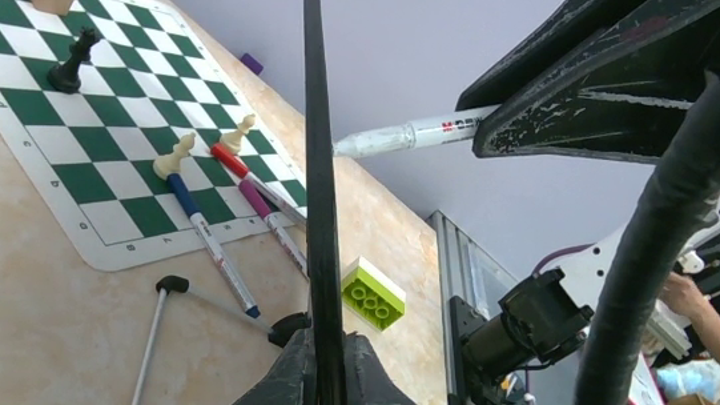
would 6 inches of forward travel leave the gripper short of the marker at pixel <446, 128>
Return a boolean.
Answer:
False
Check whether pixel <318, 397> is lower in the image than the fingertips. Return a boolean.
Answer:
True
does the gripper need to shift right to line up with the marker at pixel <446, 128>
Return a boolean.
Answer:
True
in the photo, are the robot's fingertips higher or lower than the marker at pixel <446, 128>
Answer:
Lower
